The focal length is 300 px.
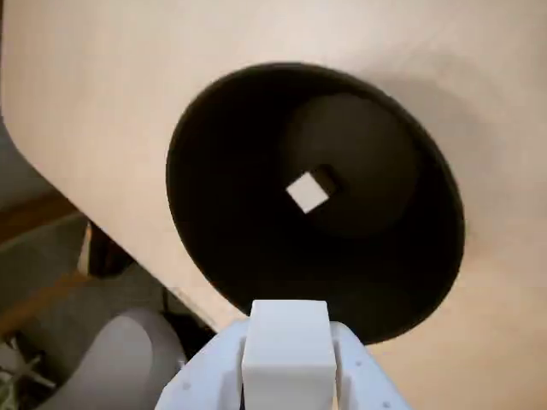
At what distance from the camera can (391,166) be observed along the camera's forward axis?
211mm

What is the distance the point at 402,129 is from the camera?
20.0 cm
